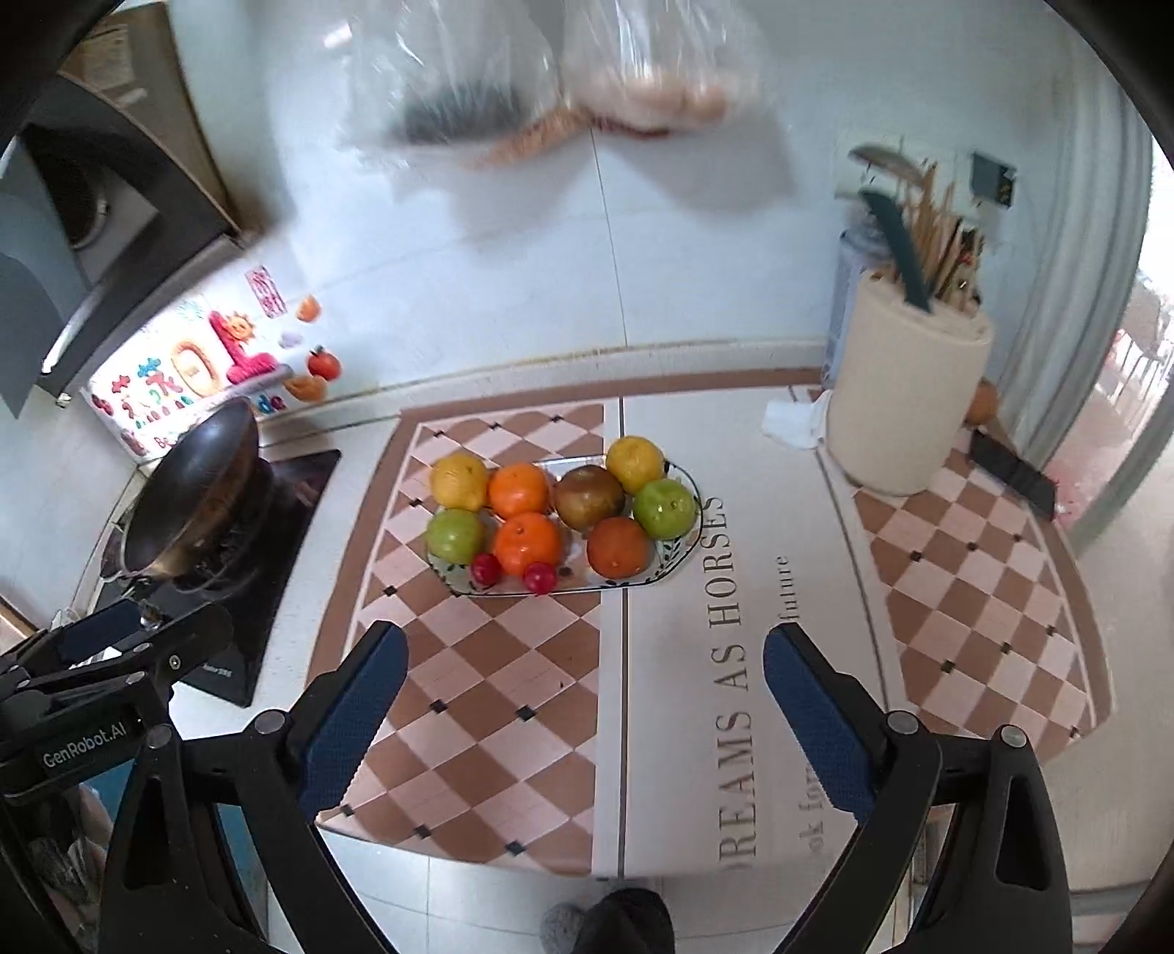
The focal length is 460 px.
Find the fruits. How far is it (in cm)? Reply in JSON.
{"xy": [566, 514], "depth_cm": 42.3}
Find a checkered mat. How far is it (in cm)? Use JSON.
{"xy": [477, 704], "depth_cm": 36.5}
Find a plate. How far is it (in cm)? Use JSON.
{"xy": [679, 546], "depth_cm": 41.4}
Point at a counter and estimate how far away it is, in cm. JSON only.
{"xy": [746, 660], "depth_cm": 35.0}
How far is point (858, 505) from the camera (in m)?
0.420
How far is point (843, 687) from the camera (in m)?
0.080
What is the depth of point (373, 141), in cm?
25.0
